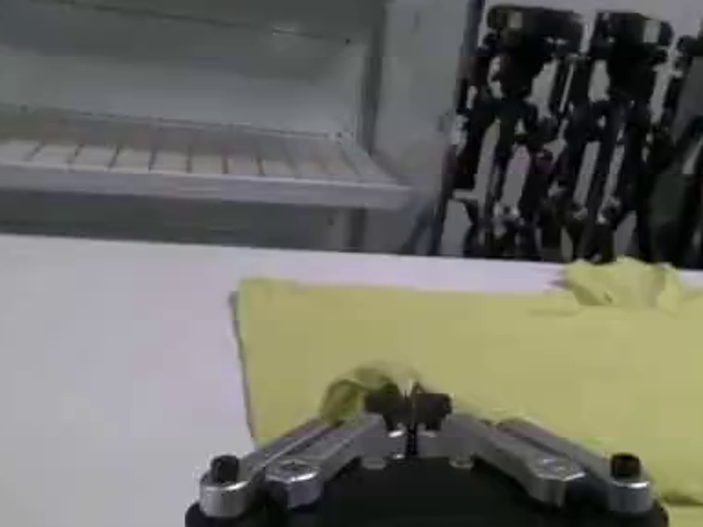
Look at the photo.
**Depth estimate for the surface at (357, 189), please.**
1004 millimetres

**Of the surface at (251, 72) and the surface at (127, 297), which is a longer way from the camera?**
the surface at (251, 72)

**Depth estimate for the surface at (39, 97), please.**
1179 millimetres

**Which is nearer in depth, the surface at (99, 430) or the surface at (559, 233)?**
the surface at (99, 430)

**Length of the straight line joining the surface at (559, 233) and the surface at (171, 218)?**
821 millimetres

**Tell me how far into the scene the surface at (171, 218) sits, measured from the camera.**
1298 millimetres

